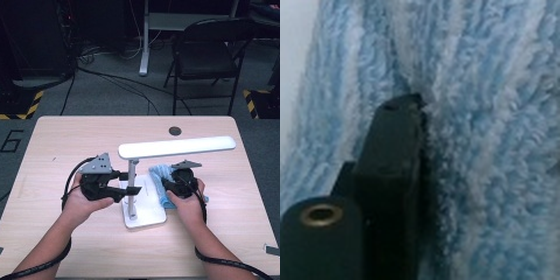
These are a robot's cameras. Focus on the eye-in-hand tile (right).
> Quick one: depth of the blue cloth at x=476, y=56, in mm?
85 millimeters.
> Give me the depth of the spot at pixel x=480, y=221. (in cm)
8.0 centimeters.
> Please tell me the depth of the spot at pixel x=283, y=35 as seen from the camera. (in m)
0.154 meters.
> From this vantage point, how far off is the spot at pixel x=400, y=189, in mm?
70 millimeters.
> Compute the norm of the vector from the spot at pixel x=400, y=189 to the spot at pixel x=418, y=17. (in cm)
3.6 centimeters.
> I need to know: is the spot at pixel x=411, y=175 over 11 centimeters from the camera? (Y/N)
N.
